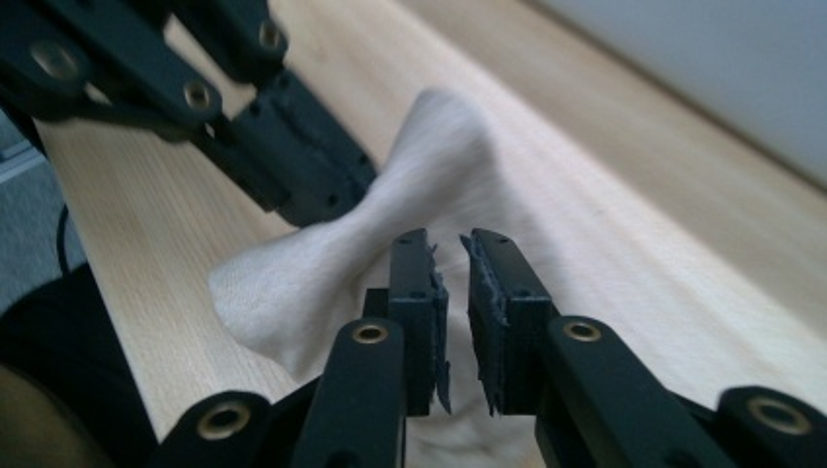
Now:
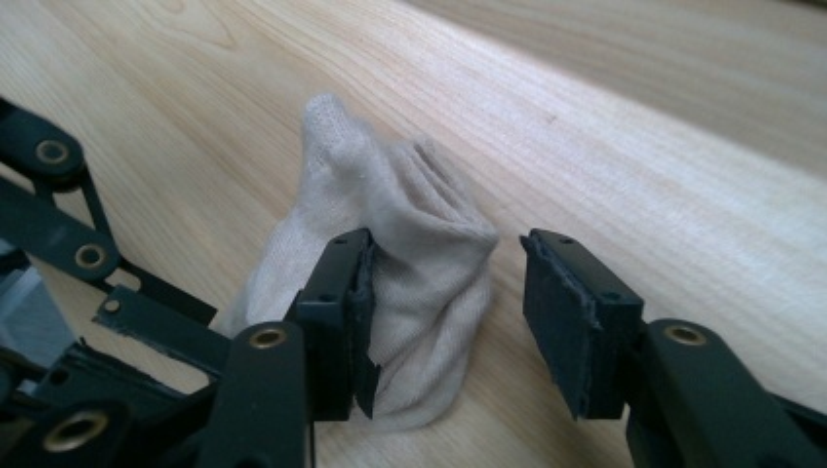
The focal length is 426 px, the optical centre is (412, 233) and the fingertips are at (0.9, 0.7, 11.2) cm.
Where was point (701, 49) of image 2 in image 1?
[726, 192]
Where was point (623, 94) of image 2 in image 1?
[662, 209]
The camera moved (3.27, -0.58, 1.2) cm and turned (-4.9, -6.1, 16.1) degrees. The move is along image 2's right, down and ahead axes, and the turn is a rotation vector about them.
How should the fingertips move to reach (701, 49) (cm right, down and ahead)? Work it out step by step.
Same point in image 1: (726, 192)
Lens distortion: small
With the camera's turn undone = (726, 192) rotated by (4.9, 6.1, -16.1) degrees = (777, 47)
Parallax in x = 777 - 701 = 76 px
Pixels from centre = 777 - 412 = 365 px
Depth = (focal length × move right - pixels from centre × move ahead) / parallax = (426 × 3.27 - 365 × 1.2) / 76 = (1393.02 - 438) / 76 = 955.02 / 76 = 12.6 cm
Right of the camera ≈ 8.7 cm
Down from the camera ≈ -5.5 cm
Offset = (right, down, depth) - fingertips = (8.7, -5.5, 12.6) - (0.9, 0.7, 11.2) = (7.8, -6.2, 1.4) cm
Is that point where the fingertips would close? no
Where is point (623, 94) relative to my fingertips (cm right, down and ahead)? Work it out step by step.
Same point in image 1: (662, 209)
Lens distortion: small
With the camera's turn undone = (662, 209) rotated by (4.9, 6.1, -16.1) degrees = (708, 88)
Parallax in x = 708 - 623 = 85 px
Pixels from centre = 708 - 412 = 296 px
Depth = (focal length × move right - pixels from centre × move ahead) / parallax = (426 × 3.27 - 296 × 1.2) / 85 = (1393.02 - 355.2) / 85 = 1037.82 / 85 = 12.2 cm
Right of the camera = (x - centre x) × depth / focal length = (623 - 412) × 12.2 / 426 = 6.0 cm
Down from the camera = (y - centre y) × depth / focal length = (94 - 233) × 12.2 / 426 = -4.0 cm
Offset = (right, down, depth) - fingertips = (6.0, -4.0, 12.2) - (0.9, 0.7, 11.2) = (5.1, -4.7, 1.0) cm
Is that point where the fingertips would close? no
